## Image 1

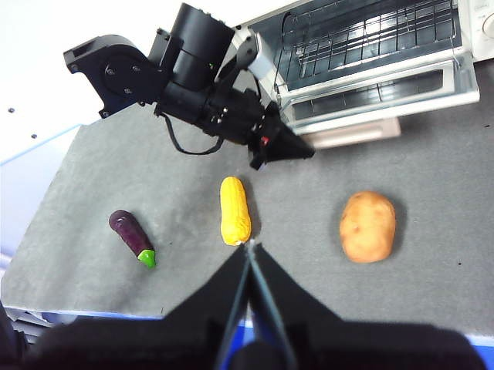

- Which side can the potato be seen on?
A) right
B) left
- A
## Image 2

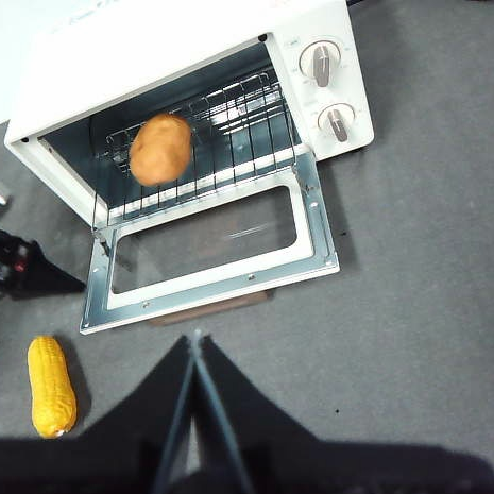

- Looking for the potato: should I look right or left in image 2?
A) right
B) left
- B
